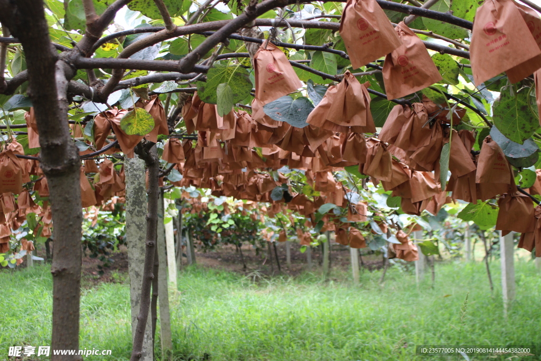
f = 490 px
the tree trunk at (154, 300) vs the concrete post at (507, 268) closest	The tree trunk.
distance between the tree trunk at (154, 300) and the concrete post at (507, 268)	2.92m.
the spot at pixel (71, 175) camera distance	1.30m.
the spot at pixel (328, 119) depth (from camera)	1.40m.
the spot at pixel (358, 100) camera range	1.39m.
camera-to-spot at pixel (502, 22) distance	1.22m.
